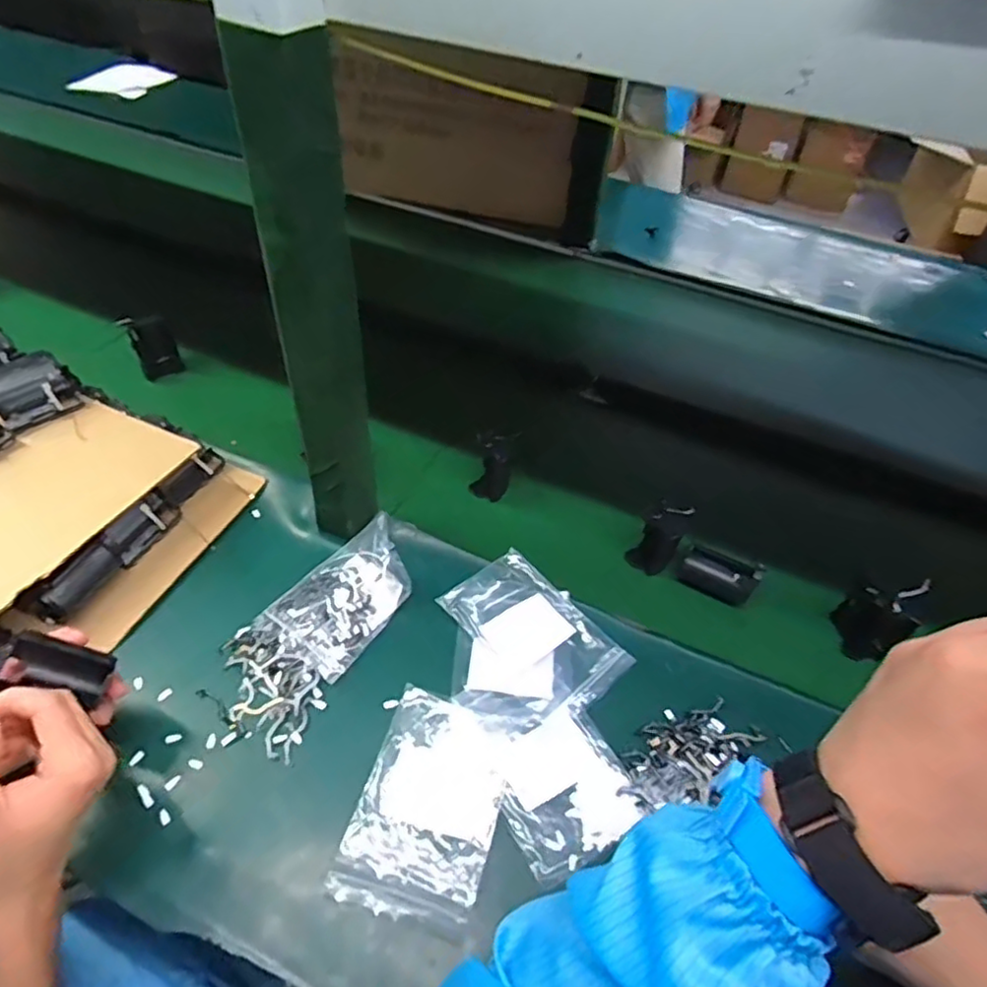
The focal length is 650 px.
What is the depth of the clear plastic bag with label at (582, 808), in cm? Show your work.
Edges: (523, 735), (599, 861)
True size ≈ 11.0 cm
Size in pixels = √((599 - 523)² + (861 - 735)²) = 147 px
Depth = focal length · true size / size in pixels = 650 · 11.0 / 147 = 48.6 cm
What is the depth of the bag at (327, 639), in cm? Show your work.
Edges: (388, 520), (234, 731)
True size ≈ 22.3 cm
Size in pixels = √((388 - 234)² + (731 - 520)²) = 261 px
Depth = focal length · true size / size in pixels = 650 · 22.3 / 261 = 55.5 cm
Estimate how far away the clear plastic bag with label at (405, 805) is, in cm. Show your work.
Edges: (458, 703), (375, 915)
True size ≈ 16.6 cm
Size in pixels = √((458 - 375)² + (915 - 703)²) = 228 px
Depth = focal length · true size / size in pixels = 650 · 16.6 / 228 = 47.3 cm
